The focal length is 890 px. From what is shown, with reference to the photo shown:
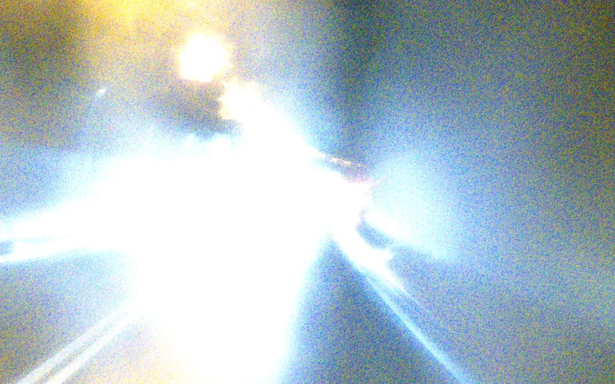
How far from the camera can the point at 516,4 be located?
11.7 meters

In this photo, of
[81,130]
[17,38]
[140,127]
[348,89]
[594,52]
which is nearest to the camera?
[594,52]

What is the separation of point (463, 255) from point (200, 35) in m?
9.03

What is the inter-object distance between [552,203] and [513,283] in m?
1.77

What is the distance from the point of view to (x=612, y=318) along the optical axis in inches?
340

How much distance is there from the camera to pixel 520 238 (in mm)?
12365

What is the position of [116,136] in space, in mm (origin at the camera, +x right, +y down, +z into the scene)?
(-7450, -2060, 34610)

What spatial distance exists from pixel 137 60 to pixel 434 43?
10.5 metres

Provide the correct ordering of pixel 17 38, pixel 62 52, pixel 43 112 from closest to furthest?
pixel 17 38
pixel 62 52
pixel 43 112

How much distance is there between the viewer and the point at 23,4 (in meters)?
17.3

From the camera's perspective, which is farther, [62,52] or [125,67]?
[125,67]

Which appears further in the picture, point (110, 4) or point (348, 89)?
point (348, 89)

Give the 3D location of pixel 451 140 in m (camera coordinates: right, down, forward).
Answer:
(2.91, -1.00, 18.10)

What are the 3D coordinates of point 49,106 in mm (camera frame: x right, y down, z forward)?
(-7396, -2346, 25397)

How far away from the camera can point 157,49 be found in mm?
23395

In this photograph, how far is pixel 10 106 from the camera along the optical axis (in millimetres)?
22258

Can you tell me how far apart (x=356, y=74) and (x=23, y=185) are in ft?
35.8

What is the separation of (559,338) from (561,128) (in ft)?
8.79

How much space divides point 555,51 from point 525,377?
469 centimetres

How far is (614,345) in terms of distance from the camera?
26.7ft

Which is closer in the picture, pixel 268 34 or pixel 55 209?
pixel 268 34

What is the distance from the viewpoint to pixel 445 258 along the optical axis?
57.8ft

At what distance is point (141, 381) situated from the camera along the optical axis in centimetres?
722
